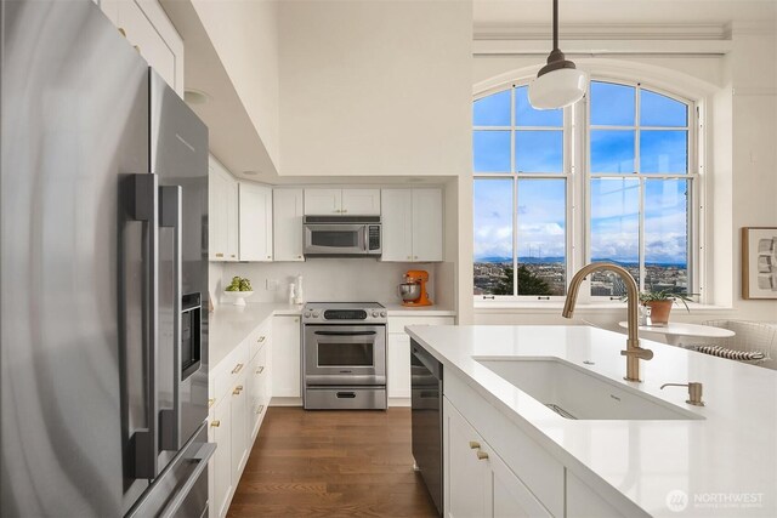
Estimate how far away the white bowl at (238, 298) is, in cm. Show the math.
Edges: (223, 292), (253, 292)
Actual size ~ 29.0 cm
Apparent size = 253 - 223 = 30 px
Focal length ~ 430 px
Distance = focal length * actual size / apparent size = 430 * 29.0 / 30 = 415.7 cm
